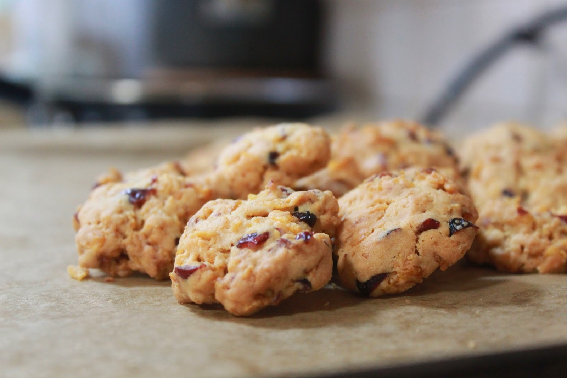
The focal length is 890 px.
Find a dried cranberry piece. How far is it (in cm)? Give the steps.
Position in the image: (253, 240)
Edge pixels: (236, 244), (269, 235)
Span in pixels = √((269 − 236)² + (244 − 235)²) = 34 px
Physical span ≈ 1.1 cm
Distance from the camera = focal length × physical span / span in pixels = 890 × 1.1 / 34 = 28.8 cm
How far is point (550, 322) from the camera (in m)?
0.276
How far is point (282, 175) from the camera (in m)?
0.336
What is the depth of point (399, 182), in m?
0.320
